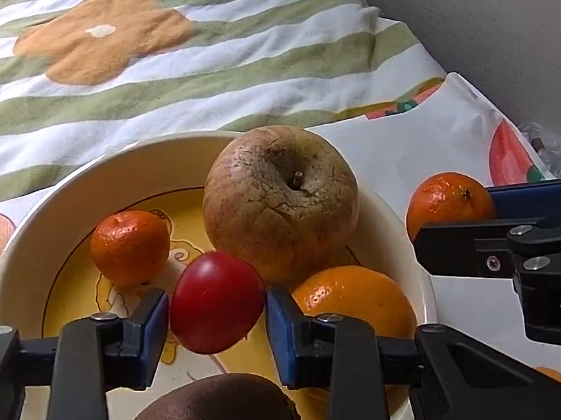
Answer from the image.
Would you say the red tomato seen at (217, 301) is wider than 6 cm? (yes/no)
No.

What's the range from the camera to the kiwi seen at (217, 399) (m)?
About 0.159 m.

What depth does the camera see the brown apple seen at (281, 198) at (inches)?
About 7.5 in.

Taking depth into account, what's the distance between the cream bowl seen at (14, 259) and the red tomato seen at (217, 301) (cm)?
About 11.8 cm.

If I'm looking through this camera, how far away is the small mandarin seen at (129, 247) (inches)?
About 8.3 in.

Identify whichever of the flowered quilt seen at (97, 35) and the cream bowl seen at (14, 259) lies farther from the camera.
The flowered quilt.

